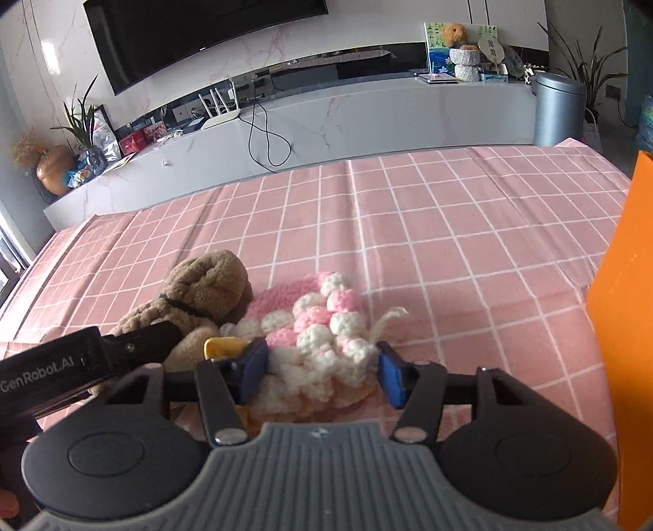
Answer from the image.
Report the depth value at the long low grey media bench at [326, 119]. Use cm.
119.7
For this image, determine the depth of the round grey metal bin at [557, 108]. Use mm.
834
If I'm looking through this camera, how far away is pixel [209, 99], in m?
1.323
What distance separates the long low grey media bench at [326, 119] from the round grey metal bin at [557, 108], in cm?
101.8
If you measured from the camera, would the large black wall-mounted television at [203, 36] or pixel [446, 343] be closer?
pixel [446, 343]
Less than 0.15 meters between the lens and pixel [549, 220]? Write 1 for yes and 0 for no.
0
